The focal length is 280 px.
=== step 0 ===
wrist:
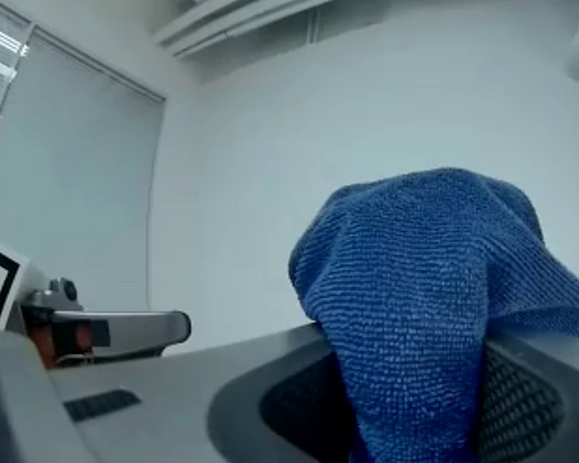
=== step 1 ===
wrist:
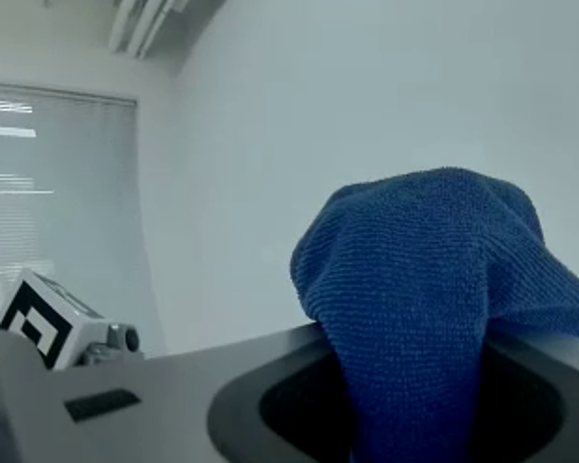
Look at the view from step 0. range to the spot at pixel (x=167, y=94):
2.12 m
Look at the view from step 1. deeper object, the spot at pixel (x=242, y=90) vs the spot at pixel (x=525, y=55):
the spot at pixel (x=242, y=90)
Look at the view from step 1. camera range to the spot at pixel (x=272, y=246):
1.18 m
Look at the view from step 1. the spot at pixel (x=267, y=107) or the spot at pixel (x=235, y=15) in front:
the spot at pixel (x=267, y=107)
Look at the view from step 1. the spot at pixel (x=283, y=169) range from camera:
1.06 m
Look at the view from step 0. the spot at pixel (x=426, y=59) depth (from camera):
1.27 m
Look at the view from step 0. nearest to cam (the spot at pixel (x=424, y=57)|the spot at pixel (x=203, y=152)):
the spot at pixel (x=424, y=57)
